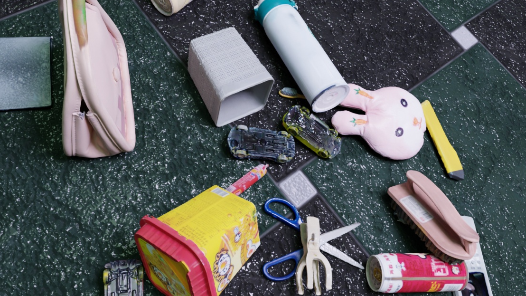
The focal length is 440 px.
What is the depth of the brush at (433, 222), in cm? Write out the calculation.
Edge pixels: (397, 184), (471, 258)
Actual size parallel to the image plane ≈ 14.9 cm
Size in pixels = √((471 − 397)² + (258 − 184)²) = 105 px
Distance from the camera = focal length × actual size / size in pixels = 440 × 14.9 / 105 = 62.4 cm
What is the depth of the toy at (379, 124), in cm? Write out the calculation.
Edge pixels: (340, 103), (423, 144)
Actual size parallel to the image plane ≈ 15.1 cm
Size in pixels = √((423 − 340)² + (144 − 103)²) = 93 px
Distance from the camera = focal length × actual size / size in pixels = 440 × 15.1 / 93 = 71.4 cm
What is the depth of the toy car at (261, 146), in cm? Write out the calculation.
Edge pixels: (227, 140), (295, 147)
Actual size parallel to the image plane ≈ 10.3 cm
Size in pixels = √((295 − 227)² + (147 − 140)²) = 68 px
Distance from the camera = focal length × actual size / size in pixels = 440 × 10.3 / 68 = 66.6 cm
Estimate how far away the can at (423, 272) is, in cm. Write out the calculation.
Edge pixels: (366, 272), (468, 272)
Actual size parallel to the image plane ≈ 14.5 cm
Size in pixels = 468 − 366 = 102 px
Distance from the camera = focal length × actual size / size in pixels = 440 × 14.5 / 102 = 62.5 cm
